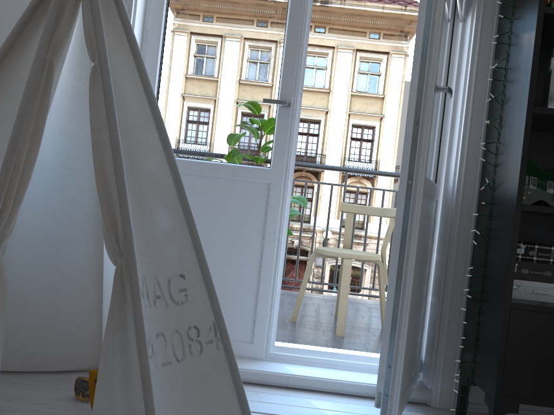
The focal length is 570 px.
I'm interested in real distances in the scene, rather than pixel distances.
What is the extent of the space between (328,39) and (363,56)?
1642 millimetres

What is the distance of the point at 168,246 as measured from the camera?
148 cm

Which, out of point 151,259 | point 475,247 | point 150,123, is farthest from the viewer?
point 475,247

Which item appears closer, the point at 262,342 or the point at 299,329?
the point at 262,342

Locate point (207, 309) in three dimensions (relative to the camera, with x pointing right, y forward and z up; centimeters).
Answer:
(-19, 152, -27)

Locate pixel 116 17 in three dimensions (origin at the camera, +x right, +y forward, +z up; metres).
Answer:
(-0.42, 1.50, 0.50)

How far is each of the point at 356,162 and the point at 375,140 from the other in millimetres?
1206

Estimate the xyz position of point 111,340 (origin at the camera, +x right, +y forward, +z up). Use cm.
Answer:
(-37, 129, -30)

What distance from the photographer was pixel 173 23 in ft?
7.58

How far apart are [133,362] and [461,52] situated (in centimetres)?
171

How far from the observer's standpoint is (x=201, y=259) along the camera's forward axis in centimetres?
152

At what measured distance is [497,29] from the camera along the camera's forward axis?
211cm

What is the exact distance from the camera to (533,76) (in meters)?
1.78

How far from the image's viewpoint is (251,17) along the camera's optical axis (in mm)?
2311

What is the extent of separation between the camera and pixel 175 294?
1.45 m

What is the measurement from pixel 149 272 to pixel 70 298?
0.68m

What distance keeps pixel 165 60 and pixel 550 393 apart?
1816 millimetres

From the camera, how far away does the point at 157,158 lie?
1.51 meters

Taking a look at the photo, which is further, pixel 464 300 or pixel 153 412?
pixel 464 300

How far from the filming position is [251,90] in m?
2.31

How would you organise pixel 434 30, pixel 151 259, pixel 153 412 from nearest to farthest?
1. pixel 153 412
2. pixel 151 259
3. pixel 434 30

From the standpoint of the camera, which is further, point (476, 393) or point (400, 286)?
point (476, 393)

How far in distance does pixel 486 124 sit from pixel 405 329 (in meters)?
0.86
